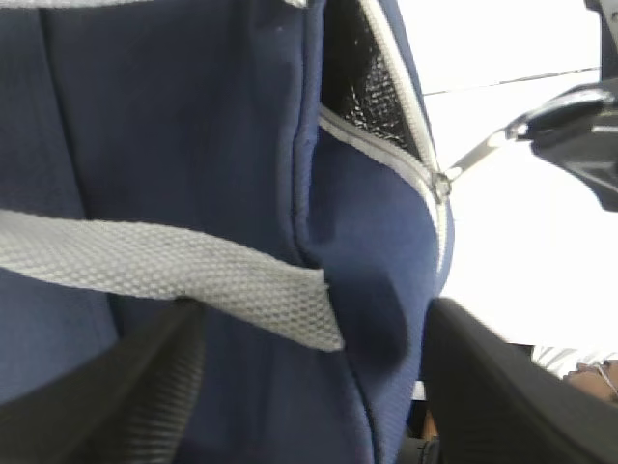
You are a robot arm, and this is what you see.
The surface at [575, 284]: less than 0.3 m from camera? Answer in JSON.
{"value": false}
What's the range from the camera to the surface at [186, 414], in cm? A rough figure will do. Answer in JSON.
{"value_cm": 11}
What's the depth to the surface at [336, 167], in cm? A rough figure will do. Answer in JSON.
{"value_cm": 14}
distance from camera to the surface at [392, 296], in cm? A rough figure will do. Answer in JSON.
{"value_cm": 12}
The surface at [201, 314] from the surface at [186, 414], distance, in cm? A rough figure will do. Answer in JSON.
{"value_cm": 2}
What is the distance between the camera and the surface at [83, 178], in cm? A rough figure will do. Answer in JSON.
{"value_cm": 17}
